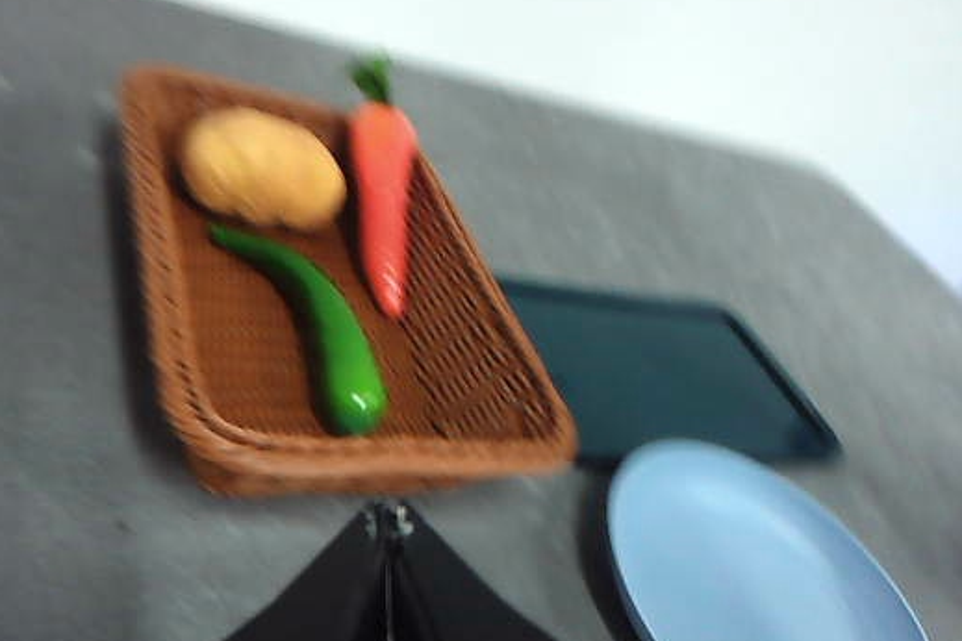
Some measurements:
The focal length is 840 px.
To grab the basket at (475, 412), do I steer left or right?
right
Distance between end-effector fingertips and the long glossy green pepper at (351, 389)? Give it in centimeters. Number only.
25.8
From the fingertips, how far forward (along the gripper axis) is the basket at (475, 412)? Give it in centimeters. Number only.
28.0
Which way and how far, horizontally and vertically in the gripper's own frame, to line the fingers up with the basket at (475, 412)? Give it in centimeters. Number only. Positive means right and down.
[4.5, 10.5]
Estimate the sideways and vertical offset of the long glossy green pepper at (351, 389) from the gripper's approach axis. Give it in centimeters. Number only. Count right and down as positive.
[-1.7, 7.8]
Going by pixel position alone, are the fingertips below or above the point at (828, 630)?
above
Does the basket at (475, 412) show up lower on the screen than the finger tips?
no
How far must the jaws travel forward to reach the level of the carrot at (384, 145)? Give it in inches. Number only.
16.1
